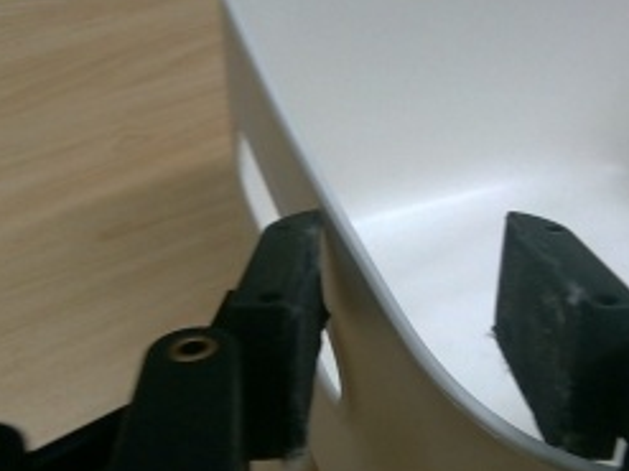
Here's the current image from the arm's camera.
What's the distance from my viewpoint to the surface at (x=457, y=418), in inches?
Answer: 3.1 inches
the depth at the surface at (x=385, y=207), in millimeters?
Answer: 275 millimeters
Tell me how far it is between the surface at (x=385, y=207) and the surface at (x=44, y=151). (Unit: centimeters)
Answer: 18.5 centimeters
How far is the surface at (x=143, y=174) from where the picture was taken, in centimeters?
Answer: 30.2 centimeters
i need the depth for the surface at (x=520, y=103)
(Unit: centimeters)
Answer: 27.0 centimeters
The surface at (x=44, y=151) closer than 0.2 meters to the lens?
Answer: no
